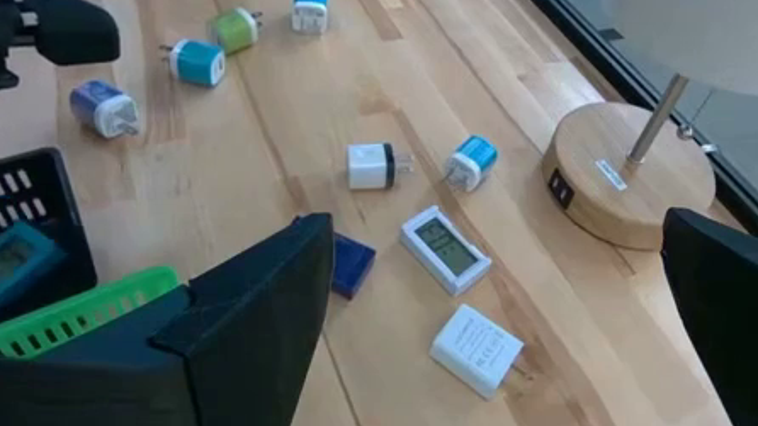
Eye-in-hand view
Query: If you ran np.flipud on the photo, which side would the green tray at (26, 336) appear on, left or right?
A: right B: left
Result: B: left
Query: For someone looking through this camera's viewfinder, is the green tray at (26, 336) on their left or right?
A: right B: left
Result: B: left
